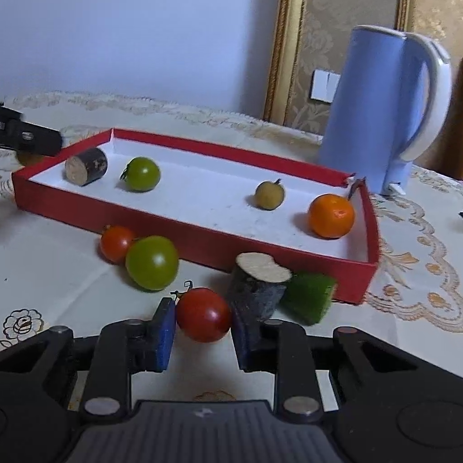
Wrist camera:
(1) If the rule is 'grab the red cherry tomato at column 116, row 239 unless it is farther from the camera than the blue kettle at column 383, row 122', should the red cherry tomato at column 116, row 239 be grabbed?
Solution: Yes.
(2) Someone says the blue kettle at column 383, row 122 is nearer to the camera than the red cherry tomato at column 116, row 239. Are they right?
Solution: No.
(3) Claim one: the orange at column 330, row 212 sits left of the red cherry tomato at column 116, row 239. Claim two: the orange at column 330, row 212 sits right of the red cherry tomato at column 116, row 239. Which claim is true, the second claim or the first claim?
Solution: The second claim.
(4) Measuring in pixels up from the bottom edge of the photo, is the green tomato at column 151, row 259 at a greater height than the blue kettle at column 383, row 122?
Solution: No.
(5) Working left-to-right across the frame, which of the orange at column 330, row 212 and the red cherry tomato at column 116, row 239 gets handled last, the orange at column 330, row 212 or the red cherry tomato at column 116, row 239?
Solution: The orange.
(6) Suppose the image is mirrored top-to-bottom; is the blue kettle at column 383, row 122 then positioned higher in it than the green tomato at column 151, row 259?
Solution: No.
